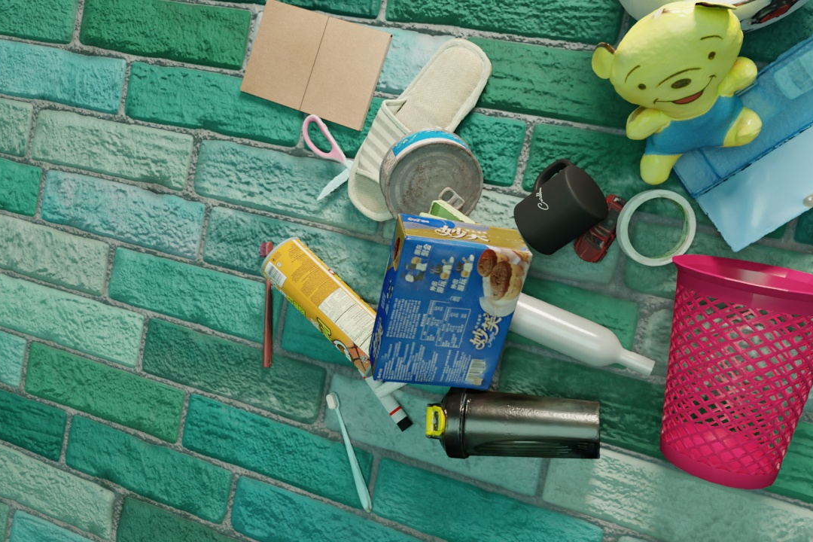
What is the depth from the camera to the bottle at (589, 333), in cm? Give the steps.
Edges: (514, 310), (652, 370)
True size parallel to the image plane ≈ 19.2 cm
Size in the image = √((652 − 514)² + (370 − 310)²) = 150 px
Focal length ≈ 690 px
Distance from the camera = focal length × true size ÷ size in the image = 690 × 19.2 ÷ 150 = 88.3 cm
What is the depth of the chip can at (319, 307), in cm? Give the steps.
Edges: (268, 242), (268, 364)
True size parallel to the image plane ≈ 17.3 cm
Size in the image = 364 − 242 = 122 px
Distance from the camera = focal length × true size ÷ size in the image = 690 × 17.3 ÷ 122 = 97.8 cm
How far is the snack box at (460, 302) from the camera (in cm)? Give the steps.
Edges: (465, 222), (435, 385)
True size parallel to the image plane ≈ 20.4 cm
Size in the image = √((465 − 435)² + (385 − 222)²) = 166 px
Distance from the camera = focal length × true size ÷ size in the image = 690 × 20.4 ÷ 166 = 84.8 cm
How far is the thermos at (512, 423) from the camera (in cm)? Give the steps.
Edges: (426, 424), (599, 424)
True size parallel to the image plane ≈ 22.4 cm
Size in the image = 599 − 426 = 173 px
Distance from the camera = focal length × true size ÷ size in the image = 690 × 22.4 ÷ 173 = 89.3 cm
